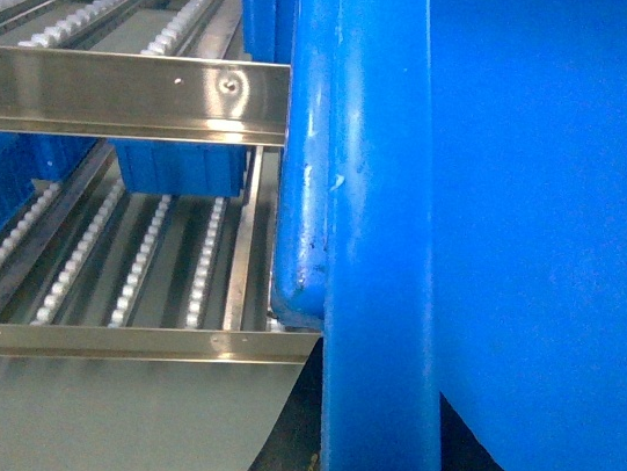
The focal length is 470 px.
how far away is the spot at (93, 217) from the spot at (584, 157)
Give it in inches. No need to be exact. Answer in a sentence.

The distance of the spot at (584, 157) from the spot at (93, 217) is about 49 in.

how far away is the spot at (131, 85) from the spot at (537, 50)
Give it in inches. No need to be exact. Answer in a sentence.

The distance of the spot at (537, 50) from the spot at (131, 85) is about 16 in.

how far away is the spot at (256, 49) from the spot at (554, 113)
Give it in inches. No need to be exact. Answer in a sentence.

The distance of the spot at (554, 113) from the spot at (256, 49) is about 15 in.

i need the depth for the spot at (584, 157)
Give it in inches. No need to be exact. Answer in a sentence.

The z-distance from the camera to the spot at (584, 157) is 10 in.

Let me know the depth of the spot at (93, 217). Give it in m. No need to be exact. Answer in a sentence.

The estimated depth of the spot at (93, 217) from the camera is 1.27 m.

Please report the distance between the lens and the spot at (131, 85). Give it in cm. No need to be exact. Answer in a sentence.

The distance from the camera to the spot at (131, 85) is 51 cm.

